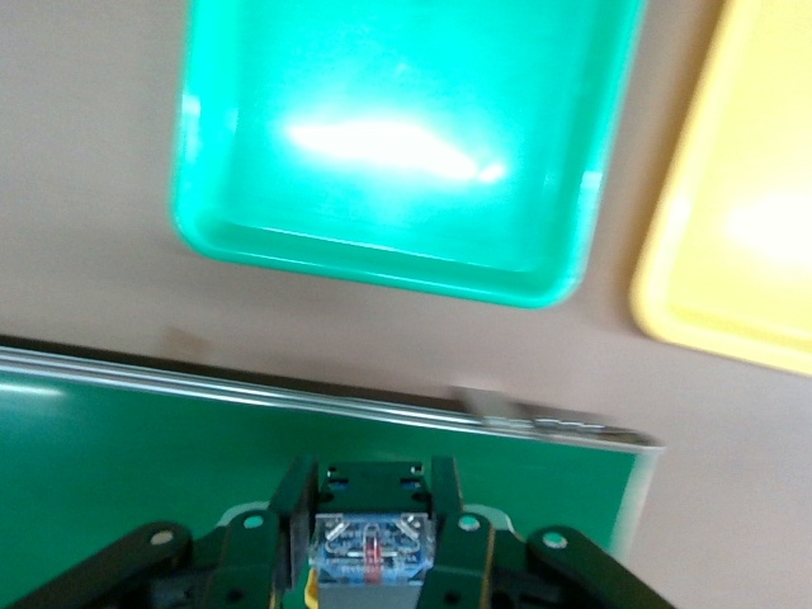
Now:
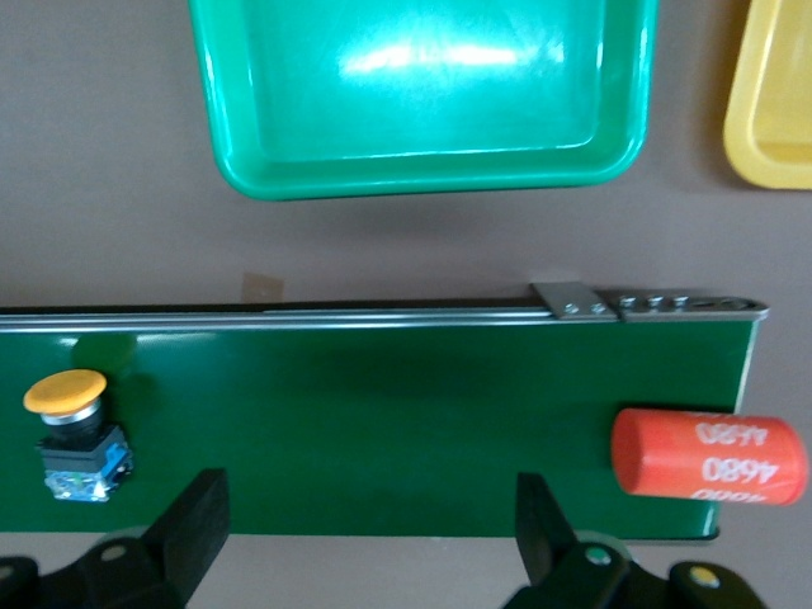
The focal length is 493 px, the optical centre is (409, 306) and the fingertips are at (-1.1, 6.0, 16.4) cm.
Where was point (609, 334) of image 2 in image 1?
[528, 450]
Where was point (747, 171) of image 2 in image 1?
[654, 325]
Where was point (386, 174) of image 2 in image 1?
[344, 260]
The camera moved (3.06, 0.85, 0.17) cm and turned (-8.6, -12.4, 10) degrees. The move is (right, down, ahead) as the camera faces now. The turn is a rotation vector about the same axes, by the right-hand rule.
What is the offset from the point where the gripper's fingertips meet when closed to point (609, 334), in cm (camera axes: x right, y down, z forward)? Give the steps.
Same point in image 1: (528, 450)
Lens distortion: small
With the camera's turn undone = (528, 450) rotated by (8.6, 12.4, -10) degrees = (662, 348)
Parallax in x = 662 - 609 = 53 px
Pixels from centre = 662 - 409 = 253 px
Depth = (focal length * move right - pixels from centre * move ahead) / parallax = (493 * 3.06 - 253 * 0.17) / 53 = (1508.58 - 43.01) / 53 = 1465.57 / 53 = 27.7 cm
Right of the camera = (x - centre x) * depth / focal length = (609 - 409) * 27.7 / 493 = 11.2 cm
Down from the camera = (y - centre y) * depth / focal length = (334 - 306) * 27.7 / 493 = 1.6 cm
From the fingertips = (right, down, depth) - fingertips = (11.2, 1.6, 27.7) - (-1.1, 6.0, 16.4) = (12.3, -4.4, 11.3) cm
Between the fingers? no
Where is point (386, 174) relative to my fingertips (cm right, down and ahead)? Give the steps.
Same point in image 1: (344, 260)
Lens distortion: small
With the camera's turn undone = (344, 260) rotated by (8.6, 12.4, -10) degrees = (437, 187)
Parallax in x = 437 - 386 = 51 px
Pixels from centre = 437 - 409 = 28 px
Depth = (focal length * move right - pixels from centre * move ahead) / parallax = (493 * 3.06 - 28 * 0.17) / 51 = (1508.58 - 4.76) / 51 = 1503.82 / 51 = 29.5 cm
Right of the camera = (x - centre x) * depth / focal length = (386 - 409) * 29.5 / 493 = -1.4 cm
Down from the camera = (y - centre y) * depth / focal length = (174 - 306) * 29.5 / 493 = -7.9 cm
From the fingertips = (right, down, depth) - fingertips = (-1.4, -7.9, 29.5) - (-1.1, 6.0, 16.4) = (-0.3, -13.9, 13.1) cm
Between the fingers? no
